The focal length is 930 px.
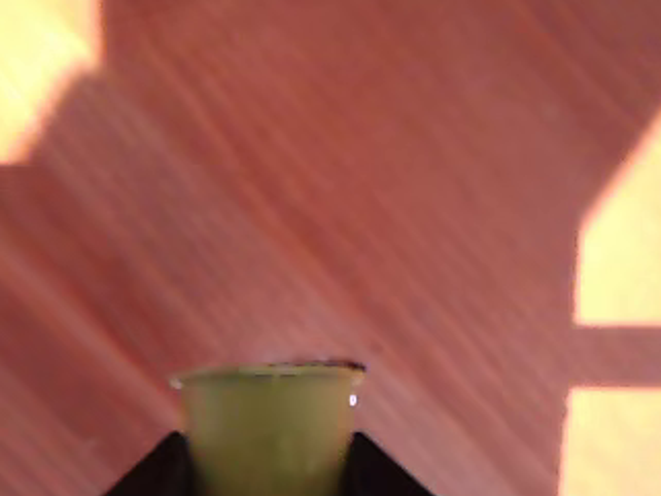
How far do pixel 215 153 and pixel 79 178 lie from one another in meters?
0.022

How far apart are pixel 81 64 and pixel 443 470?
8.9cm

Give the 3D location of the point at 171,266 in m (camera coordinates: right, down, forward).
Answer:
(-0.026, 0.003, 0.150)

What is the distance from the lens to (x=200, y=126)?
0.477 ft

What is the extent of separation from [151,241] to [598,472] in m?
0.084

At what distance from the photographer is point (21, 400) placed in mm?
153

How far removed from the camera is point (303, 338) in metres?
0.154

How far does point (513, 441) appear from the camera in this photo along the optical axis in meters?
0.160

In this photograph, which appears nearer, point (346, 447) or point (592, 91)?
point (346, 447)

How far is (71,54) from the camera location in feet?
0.466

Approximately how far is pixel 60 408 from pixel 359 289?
0.054 m

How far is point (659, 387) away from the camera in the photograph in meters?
0.159

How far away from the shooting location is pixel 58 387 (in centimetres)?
15.3

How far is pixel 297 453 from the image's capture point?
0.383 ft

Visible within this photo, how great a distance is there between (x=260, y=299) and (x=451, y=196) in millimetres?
35

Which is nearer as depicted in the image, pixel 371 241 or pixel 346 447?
pixel 346 447

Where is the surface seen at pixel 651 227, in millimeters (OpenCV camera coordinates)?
(50, -3, 153)

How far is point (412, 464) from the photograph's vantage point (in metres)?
0.160

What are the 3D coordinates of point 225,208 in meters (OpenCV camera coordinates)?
(-0.017, -0.006, 0.148)

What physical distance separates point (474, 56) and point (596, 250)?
37 millimetres
